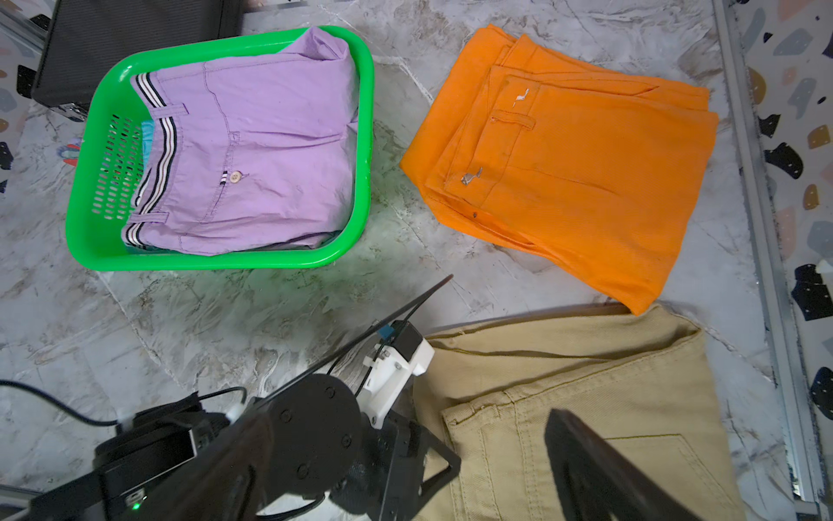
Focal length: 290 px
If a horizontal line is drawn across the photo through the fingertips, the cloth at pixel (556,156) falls above it.
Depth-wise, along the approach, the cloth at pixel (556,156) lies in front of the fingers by 29 centimeters.
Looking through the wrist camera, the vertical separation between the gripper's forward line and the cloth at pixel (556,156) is 4 centimeters up.
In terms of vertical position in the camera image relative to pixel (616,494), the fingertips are further up.
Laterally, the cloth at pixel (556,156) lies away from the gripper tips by 17 centimeters right.
